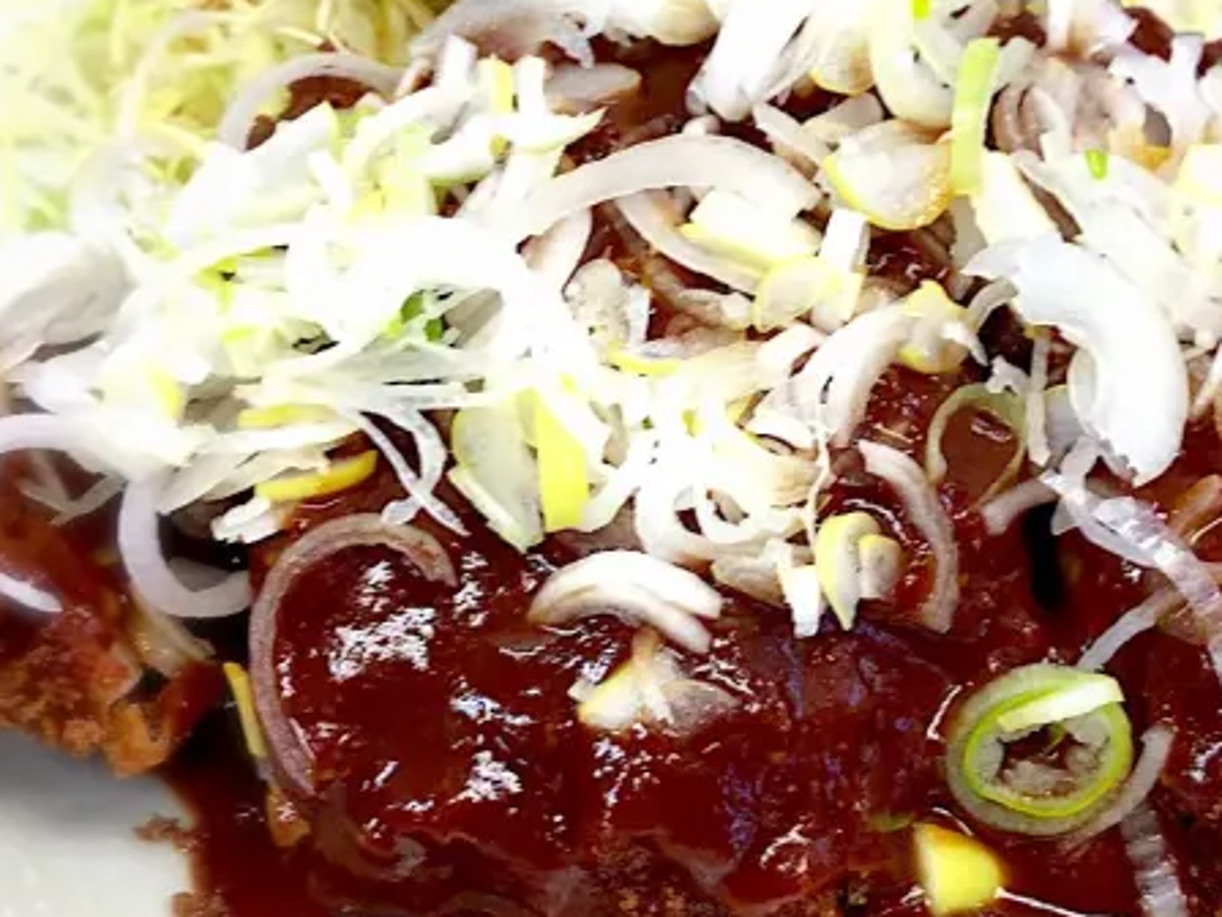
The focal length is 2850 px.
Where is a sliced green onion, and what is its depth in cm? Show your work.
Location: (1046, 770)
Edges: (950, 790), (1122, 708)
Apparent span = sqrt((1122 - 950)^2 + (790 - 708)^2) = 191 px
Physical span: about 1.9 cm
Distance from the camera = focal length * physical span / apparent span = 2850 * 1.9 / 191 = 28.4 cm
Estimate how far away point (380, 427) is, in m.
0.286
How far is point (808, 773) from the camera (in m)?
0.274
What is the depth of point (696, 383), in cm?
28.6
